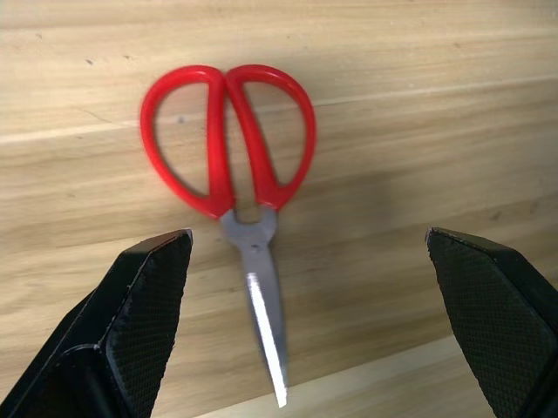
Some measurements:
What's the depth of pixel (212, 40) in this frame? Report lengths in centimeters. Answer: 20.2 centimeters
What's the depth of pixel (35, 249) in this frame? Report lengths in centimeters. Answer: 15.0 centimeters
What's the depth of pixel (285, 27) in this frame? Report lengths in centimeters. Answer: 21.4 centimeters
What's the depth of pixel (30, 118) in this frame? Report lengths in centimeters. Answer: 16.8 centimeters
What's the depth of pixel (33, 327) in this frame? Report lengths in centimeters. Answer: 14.1 centimeters
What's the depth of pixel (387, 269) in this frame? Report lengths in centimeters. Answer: 17.2 centimeters
